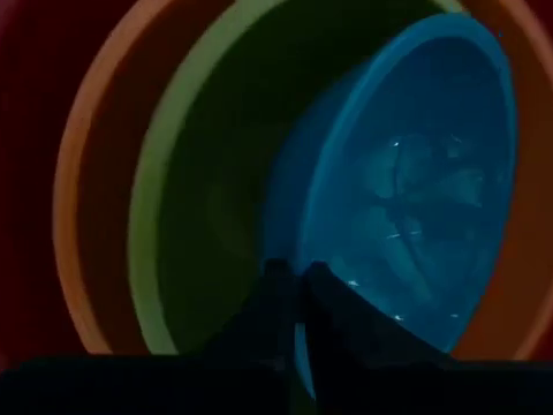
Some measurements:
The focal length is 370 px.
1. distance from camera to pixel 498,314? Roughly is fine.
0.17m
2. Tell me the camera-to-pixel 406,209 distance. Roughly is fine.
0.18m
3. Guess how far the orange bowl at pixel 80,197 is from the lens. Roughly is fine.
0.12m
